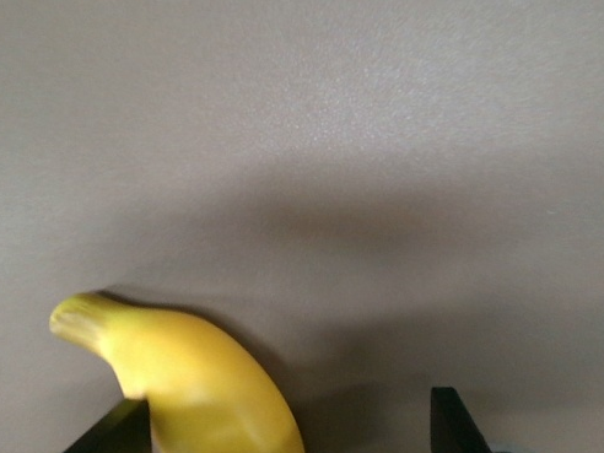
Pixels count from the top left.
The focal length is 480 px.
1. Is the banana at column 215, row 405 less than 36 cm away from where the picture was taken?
Yes.
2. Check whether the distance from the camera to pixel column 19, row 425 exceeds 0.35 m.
No.
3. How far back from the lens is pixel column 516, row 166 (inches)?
Around 5.9 in.
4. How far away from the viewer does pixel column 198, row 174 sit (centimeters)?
Around 16.4 cm.
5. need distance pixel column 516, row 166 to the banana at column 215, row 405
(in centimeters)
Around 12.2 cm.
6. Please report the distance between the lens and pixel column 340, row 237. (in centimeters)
Around 16.1 cm.
